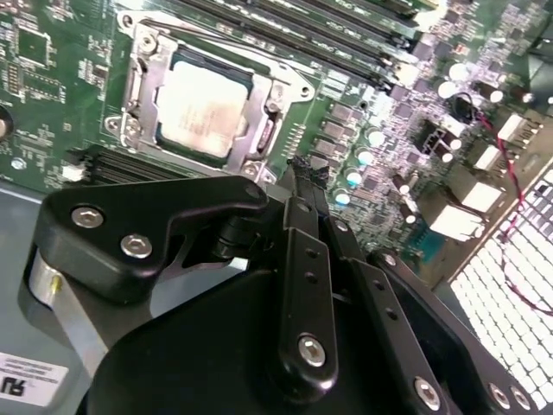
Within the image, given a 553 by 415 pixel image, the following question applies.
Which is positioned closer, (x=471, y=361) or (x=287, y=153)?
(x=471, y=361)

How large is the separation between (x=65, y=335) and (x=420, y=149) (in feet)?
0.583

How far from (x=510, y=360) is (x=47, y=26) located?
0.268 meters

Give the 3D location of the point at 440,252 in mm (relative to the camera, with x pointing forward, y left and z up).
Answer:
(211, -102, -29)

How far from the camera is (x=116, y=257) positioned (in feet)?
0.217

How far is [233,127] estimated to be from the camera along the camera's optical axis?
0.185 meters

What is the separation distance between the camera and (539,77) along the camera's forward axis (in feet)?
0.553

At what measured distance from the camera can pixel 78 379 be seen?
0.463 ft

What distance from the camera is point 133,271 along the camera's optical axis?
66 millimetres

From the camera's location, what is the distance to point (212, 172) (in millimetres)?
201

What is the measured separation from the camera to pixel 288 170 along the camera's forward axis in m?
0.153

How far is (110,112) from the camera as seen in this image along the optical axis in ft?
0.624

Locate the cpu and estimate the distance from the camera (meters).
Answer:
(203,107), 0.179 meters

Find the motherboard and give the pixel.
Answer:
(52, 86)

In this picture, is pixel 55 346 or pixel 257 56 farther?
pixel 257 56

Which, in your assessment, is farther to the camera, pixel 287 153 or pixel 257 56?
pixel 287 153

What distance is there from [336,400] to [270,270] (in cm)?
3.5

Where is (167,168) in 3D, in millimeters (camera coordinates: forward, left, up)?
(205, 65, 22)

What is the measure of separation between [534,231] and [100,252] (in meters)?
0.179
